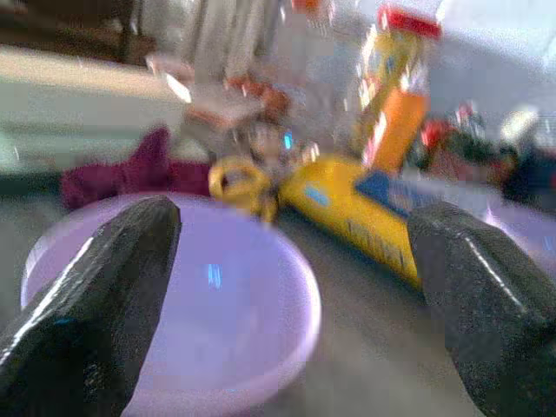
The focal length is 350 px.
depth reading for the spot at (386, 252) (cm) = 29.5
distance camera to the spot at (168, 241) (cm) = 9.0
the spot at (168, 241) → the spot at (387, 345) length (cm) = 20.4
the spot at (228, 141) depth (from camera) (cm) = 45.1
